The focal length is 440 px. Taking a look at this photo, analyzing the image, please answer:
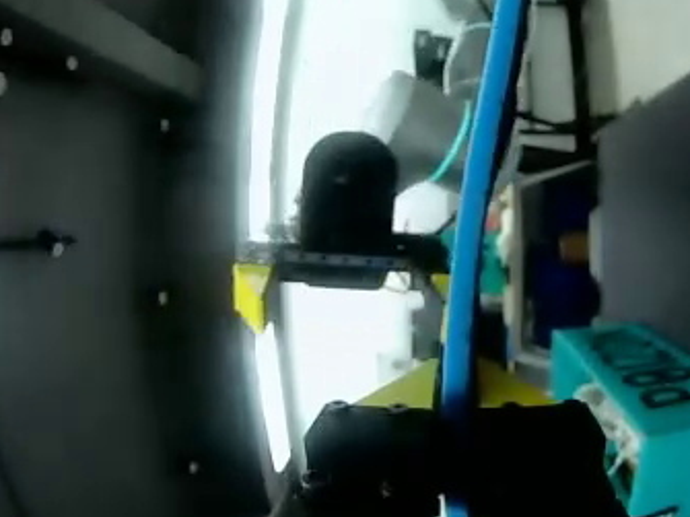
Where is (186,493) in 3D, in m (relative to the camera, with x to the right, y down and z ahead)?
(-1.467, 1.999, 3.171)

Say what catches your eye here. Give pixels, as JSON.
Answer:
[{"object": "insole", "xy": [489, 165]}]

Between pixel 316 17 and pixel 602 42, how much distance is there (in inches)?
88.85

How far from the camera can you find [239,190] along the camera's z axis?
131.57 inches

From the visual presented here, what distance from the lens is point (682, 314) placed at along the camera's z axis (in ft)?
1.55

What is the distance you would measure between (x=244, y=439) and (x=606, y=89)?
4111mm

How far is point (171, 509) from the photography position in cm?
296.2

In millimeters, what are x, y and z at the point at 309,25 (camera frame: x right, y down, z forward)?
(-373, -1863, 3206)

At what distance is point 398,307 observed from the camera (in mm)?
3326

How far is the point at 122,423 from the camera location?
266.6 centimetres

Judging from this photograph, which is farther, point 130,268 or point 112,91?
point 130,268

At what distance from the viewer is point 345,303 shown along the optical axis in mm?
3475

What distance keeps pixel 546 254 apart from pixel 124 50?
289.6cm

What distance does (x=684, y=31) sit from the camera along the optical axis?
1.30 metres

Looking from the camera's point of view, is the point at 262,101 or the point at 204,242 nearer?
the point at 262,101

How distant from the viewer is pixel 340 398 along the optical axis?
141.31 inches

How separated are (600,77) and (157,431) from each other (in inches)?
165.74

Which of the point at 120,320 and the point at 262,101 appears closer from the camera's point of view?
the point at 120,320
